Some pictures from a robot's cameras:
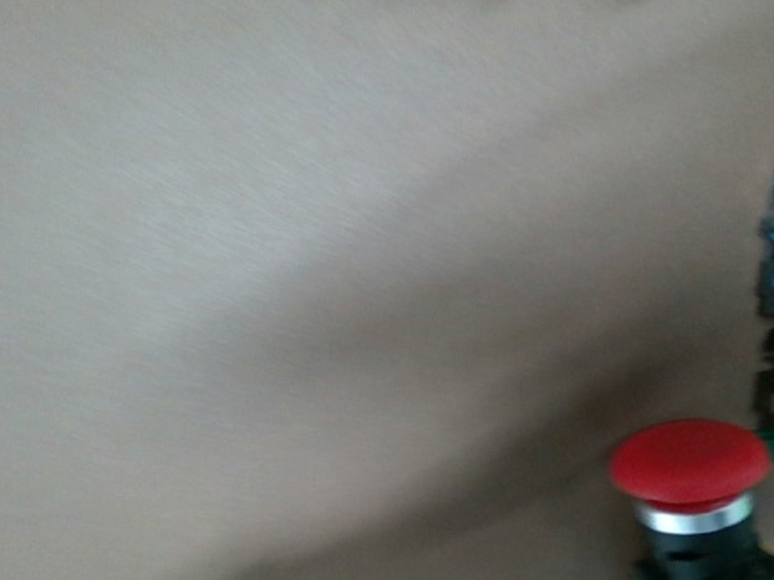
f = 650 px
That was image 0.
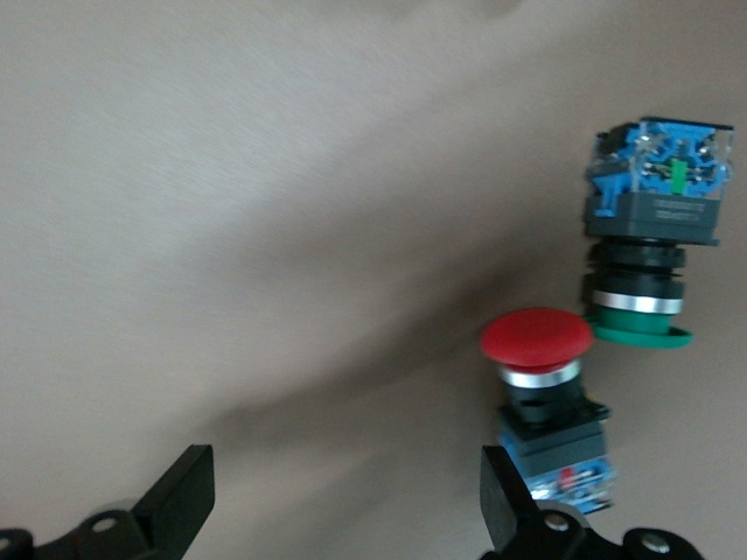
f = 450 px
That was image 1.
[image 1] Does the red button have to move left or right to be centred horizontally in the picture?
left

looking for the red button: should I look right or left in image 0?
right

